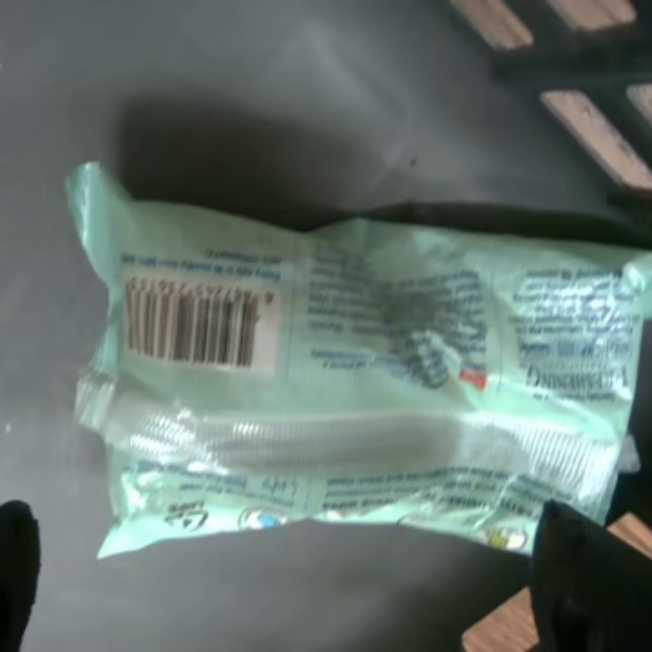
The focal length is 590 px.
Because of the barcode located at (191,319), which side of the frame is the safe lane, right or left? Answer in JSON. Answer: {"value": "right"}
If this photo were flipped left-to-right, would the barcode located at (191,319) be to the right or left of the pale green packet located at (359,372)? Answer in JSON. Answer: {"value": "right"}
